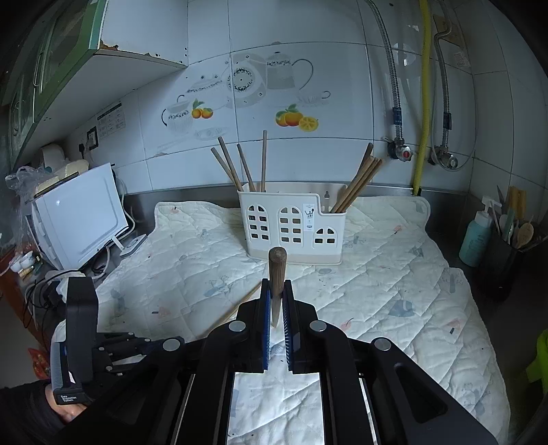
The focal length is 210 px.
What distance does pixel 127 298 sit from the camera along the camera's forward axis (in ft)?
1.08

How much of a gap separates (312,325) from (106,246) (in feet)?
2.15

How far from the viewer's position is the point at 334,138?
44.6 cm

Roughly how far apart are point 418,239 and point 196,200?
0.60 m

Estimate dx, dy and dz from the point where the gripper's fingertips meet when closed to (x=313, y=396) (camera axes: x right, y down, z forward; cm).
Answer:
(4.4, 14.6, 5.1)

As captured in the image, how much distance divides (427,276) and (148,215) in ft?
2.68

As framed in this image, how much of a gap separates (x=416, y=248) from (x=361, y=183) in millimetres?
254

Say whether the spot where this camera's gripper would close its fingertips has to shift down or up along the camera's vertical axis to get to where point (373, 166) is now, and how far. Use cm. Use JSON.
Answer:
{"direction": "up", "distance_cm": 12.7}

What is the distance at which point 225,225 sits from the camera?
0.56 m

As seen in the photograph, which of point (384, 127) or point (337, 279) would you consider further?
point (384, 127)

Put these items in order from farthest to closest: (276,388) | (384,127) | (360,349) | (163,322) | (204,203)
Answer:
1. (204,203)
2. (384,127)
3. (163,322)
4. (276,388)
5. (360,349)

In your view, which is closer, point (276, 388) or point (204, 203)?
point (276, 388)

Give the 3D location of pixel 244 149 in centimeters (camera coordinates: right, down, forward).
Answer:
(-7.2, -21.1, 50.1)

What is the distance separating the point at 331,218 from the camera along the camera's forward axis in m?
0.35

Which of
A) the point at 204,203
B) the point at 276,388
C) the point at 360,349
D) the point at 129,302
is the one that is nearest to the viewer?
the point at 360,349

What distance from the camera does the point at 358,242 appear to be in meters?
0.45

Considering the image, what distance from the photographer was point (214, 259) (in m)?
0.44

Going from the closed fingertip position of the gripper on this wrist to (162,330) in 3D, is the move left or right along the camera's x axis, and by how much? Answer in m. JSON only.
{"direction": "left", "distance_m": 0.175}

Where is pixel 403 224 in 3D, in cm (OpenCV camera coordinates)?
(33.3, -2.2, 46.7)

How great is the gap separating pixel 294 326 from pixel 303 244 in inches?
12.13

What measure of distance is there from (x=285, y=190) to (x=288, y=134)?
0.529ft

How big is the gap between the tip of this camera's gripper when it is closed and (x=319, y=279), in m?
0.25

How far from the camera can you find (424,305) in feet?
0.85

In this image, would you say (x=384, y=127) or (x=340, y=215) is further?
(x=384, y=127)

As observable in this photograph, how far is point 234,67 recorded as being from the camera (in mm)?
395

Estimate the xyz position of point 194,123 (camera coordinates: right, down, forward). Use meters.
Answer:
(-0.212, -0.294, 0.485)

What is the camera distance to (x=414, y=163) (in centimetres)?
42.3
